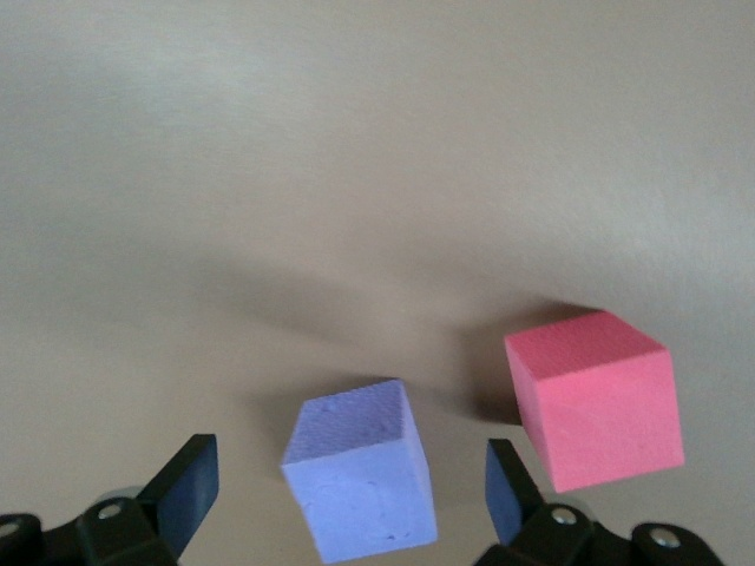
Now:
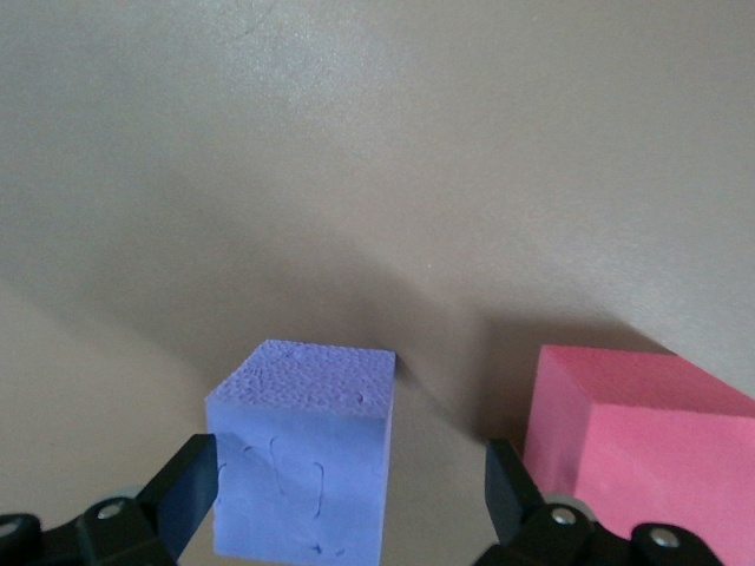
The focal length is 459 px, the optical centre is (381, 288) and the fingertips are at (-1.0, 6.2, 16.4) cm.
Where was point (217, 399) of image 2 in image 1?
[288, 463]
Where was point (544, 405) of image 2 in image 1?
[517, 381]
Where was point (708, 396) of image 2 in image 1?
[617, 346]
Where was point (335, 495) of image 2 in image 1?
[389, 498]
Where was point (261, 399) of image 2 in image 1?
[318, 453]
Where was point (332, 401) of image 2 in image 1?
[365, 437]
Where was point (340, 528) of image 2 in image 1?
[401, 518]
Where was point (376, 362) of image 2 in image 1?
[389, 393]
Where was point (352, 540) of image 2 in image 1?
[412, 523]
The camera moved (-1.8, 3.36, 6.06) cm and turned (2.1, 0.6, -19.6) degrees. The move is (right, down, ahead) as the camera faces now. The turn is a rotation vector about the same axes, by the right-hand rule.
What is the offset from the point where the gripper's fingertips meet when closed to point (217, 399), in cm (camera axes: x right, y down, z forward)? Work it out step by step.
Same point in image 1: (288, 463)
Lens distortion: small
Without the rotation = (288, 463) rotated by (-2.1, -0.6, 19.6) degrees = (225, 440)
Disparity in y = 440 - 399 = 41 px
Pixels from centre = 440 - 288 = 152 px
Depth = (focal length · move down - pixels from centre · move ahead) / disparity = (459 · 3.36 - 152 · 6.06) / 41 = (1542.24 - 921.12) / 41 = 621.12 / 41 = 15.1 cm
Right of the camera = (x - centre x) · depth / focal length = (217 - 381) · 15.1 / 459 = -5.4 cm
Down from the camera = (y - centre y) · depth / focal length = (399 - 288) · 15.1 / 459 = 3.7 cm
Offset = (right, down, depth) - fingertips = (-5.4, 3.7, 15.1) - (-1.0, 6.2, 16.4) = (-4.4, -2.5, -1.3) cm
Between the fingers? no
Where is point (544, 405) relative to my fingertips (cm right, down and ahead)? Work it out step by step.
Same point in image 1: (517, 381)
Lens distortion: small
Without the rotation = (517, 381) rotated by (-2.1, -0.6, 19.6) degrees = (471, 438)
Disparity in x = 471 - 544 = -73 px
Pixels from centre = 471 - 381 = 90 px
Depth = (focal length · move right - pixels from centre · move ahead) / disparity = (459 · (-1.8) - 90 · 6.06) / (-73) = (-826.2 - 545.4) / (-73) = -1371.6 / (-73) = 18.8 cm
Right of the camera = (x - centre x) · depth / focal length = (544 - 381) · 18.8 / 459 = 6.7 cm
Down from the camera = (y - centre y) · depth / focal length = (405 - 288) · 18.8 / 459 = 4.8 cm
Offset = (right, down, depth) - fingertips = (6.7, 4.8, 18.8) - (-1.0, 6.2, 16.4) = (7.7, -1.4, 2.4) cm
Between the fingers? no
